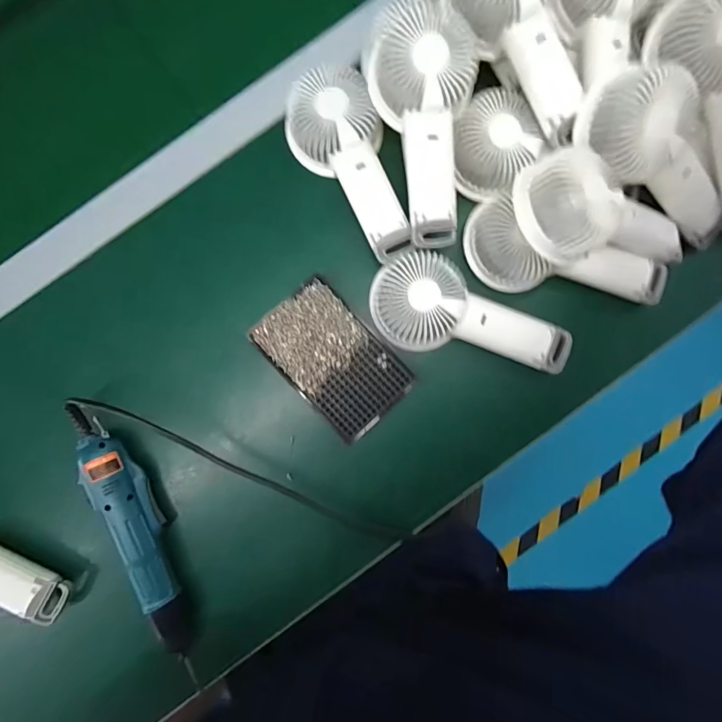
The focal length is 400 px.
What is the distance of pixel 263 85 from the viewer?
388 millimetres

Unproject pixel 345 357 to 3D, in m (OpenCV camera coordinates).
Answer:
(-0.014, -0.003, 0.367)

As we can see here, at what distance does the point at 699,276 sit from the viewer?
1.247 ft

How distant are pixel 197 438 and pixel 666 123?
1.628ft

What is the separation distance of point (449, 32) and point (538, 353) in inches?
11.23

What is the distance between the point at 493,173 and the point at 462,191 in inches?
1.35

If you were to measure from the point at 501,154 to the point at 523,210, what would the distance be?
6.3 centimetres

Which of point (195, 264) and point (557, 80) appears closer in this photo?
point (557, 80)

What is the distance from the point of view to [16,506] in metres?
0.37

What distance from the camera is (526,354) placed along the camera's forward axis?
355 mm

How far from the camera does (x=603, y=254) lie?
13.81 inches

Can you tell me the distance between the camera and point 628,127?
0.31m

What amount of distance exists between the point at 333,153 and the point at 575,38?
22.9 centimetres

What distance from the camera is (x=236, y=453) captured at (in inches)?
16.64

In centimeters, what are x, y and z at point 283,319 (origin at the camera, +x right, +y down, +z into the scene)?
(-6.9, -3.7, 35.8)

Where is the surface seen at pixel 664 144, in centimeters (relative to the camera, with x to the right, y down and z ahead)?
(23.8, -16.9, 31.1)

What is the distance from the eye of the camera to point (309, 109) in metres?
0.35

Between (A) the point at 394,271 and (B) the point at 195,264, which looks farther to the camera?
(B) the point at 195,264

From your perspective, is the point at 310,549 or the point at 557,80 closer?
the point at 557,80

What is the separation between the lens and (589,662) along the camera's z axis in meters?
0.28

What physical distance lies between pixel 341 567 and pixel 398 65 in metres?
0.45
